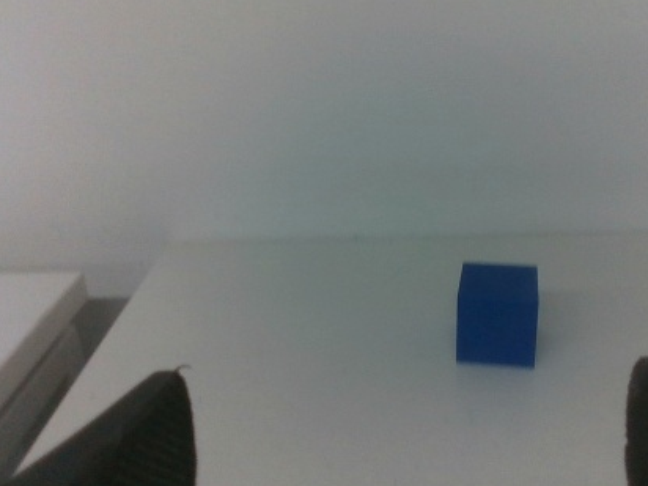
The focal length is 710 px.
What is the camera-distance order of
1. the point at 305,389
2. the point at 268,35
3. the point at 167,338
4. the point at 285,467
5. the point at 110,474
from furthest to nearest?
the point at 268,35
the point at 167,338
the point at 305,389
the point at 285,467
the point at 110,474

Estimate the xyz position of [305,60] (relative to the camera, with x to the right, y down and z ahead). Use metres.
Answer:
(-0.014, -0.149, 0.584)

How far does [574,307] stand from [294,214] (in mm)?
259

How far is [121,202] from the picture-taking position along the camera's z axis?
65.7cm

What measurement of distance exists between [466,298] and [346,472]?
0.131m

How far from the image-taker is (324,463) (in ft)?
1.287

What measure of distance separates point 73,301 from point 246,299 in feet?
0.498

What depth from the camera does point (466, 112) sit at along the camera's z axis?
586mm

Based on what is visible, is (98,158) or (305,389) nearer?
(305,389)

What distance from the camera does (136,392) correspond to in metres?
0.109

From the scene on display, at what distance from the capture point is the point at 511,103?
0.578m

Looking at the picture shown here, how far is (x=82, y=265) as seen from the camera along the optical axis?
27.09 inches

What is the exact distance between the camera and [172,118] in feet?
2.028

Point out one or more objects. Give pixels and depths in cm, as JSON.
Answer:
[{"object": "blue cube", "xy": [497, 312], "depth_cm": 44.0}]

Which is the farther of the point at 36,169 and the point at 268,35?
the point at 36,169

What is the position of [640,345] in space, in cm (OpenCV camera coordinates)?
(21.1, 6.9, 46.0)

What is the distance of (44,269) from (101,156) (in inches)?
5.18

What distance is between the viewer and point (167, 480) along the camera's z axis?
108 millimetres
